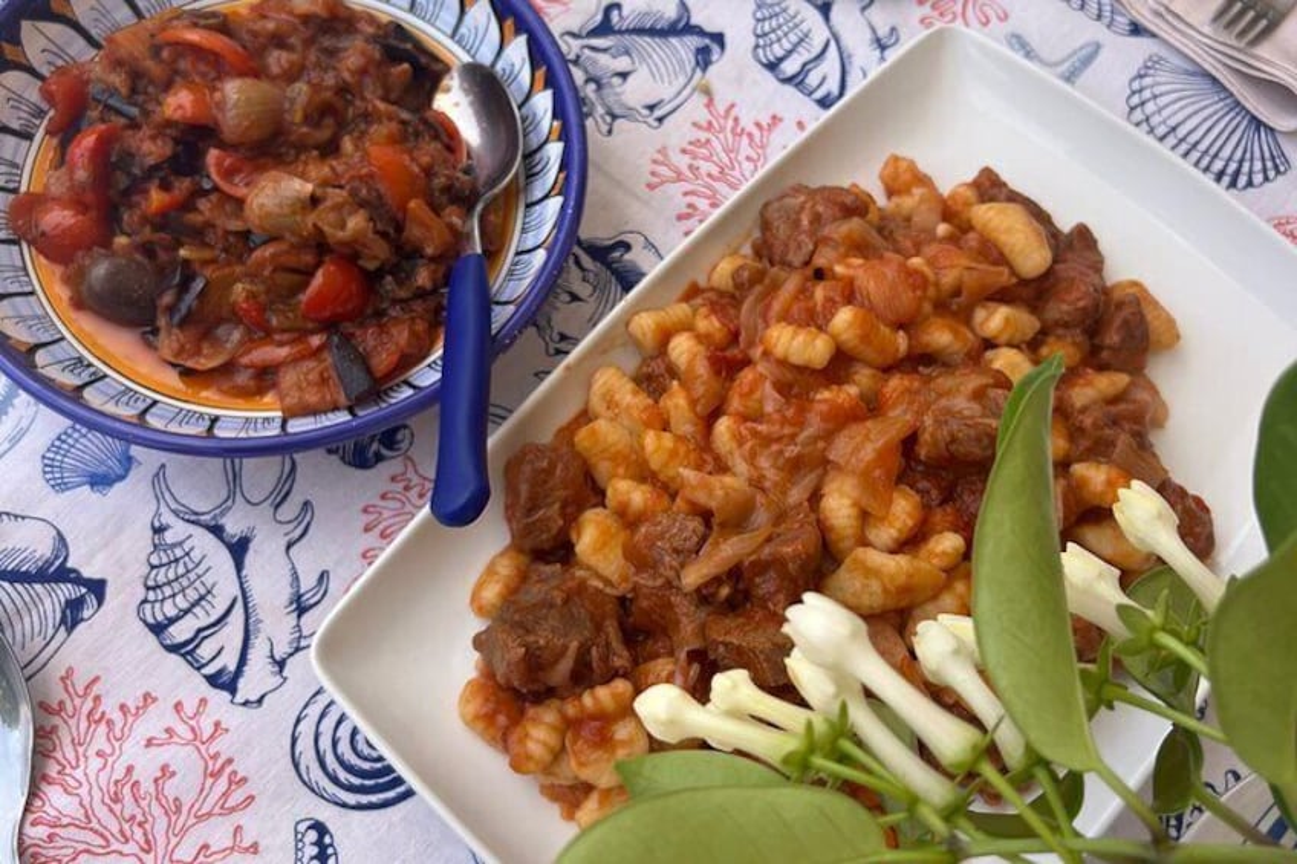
| depth reading for the spoon near column 473, row 292 | 23 inches |
| depth reading for the braised meat piece near column 554, row 636 | 22 inches |
| depth reading for the green leaf near column 1028, row 583 | 15 inches |
| depth reading for the black olive near column 121, row 289 | 24 inches |
